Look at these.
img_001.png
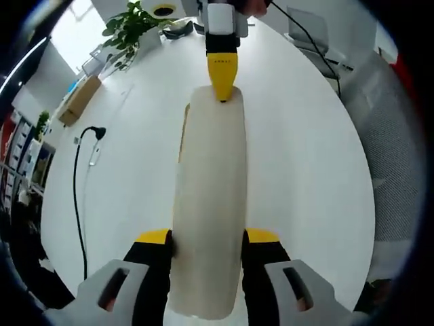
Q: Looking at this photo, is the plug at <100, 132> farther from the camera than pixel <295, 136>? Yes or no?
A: yes
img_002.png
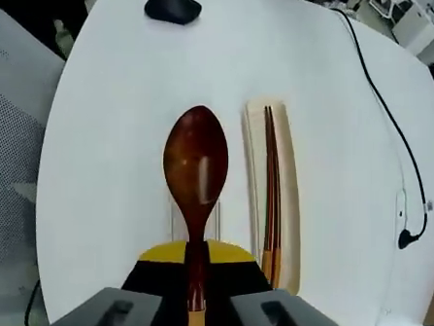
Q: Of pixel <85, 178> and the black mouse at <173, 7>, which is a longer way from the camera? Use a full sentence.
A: From the camera's viewpoint, the farther of pixel <85, 178> and the black mouse at <173, 7> is the black mouse at <173, 7>.
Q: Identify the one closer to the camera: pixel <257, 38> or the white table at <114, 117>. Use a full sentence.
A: The nearer to the camera, of pixel <257, 38> and the white table at <114, 117>, is the white table at <114, 117>.
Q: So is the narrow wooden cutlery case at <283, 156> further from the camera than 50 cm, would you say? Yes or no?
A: no
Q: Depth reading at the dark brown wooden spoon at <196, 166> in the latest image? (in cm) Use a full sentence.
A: Judging by eye, the dark brown wooden spoon at <196, 166> in the latest image is 12.8 cm from the camera.
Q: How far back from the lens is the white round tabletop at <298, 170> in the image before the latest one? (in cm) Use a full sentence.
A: The white round tabletop at <298, 170> in the image before the latest one appears at a camera distance of 17.0 cm.
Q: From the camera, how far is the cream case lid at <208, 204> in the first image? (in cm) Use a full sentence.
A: Relative to the camera, the cream case lid at <208, 204> in the first image sits at a depth of 9.7 cm.
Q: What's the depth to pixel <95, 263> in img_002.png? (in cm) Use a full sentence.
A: The distance from the camera to pixel <95, 263> in img_002.png is 19.0 cm.
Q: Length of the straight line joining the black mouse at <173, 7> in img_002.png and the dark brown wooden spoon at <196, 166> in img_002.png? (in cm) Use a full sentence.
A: Between the black mouse at <173, 7> in img_002.png and the dark brown wooden spoon at <196, 166> in img_002.png, the distance is 28.5 cm.
